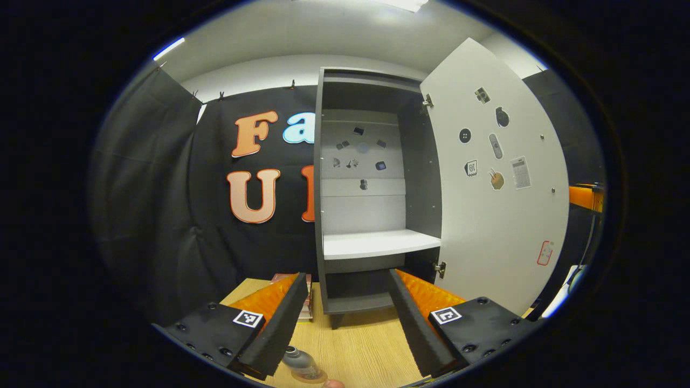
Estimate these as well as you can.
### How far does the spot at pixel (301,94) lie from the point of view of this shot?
89.9 centimeters or so.

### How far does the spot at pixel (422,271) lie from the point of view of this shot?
50.9 centimeters or so.

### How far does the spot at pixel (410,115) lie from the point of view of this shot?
60.0 centimeters or so.

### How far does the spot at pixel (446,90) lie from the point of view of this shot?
33.4 centimeters or so.

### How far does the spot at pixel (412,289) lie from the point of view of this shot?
10.5 centimeters or so.

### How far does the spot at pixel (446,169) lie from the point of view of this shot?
41.8 centimeters or so.

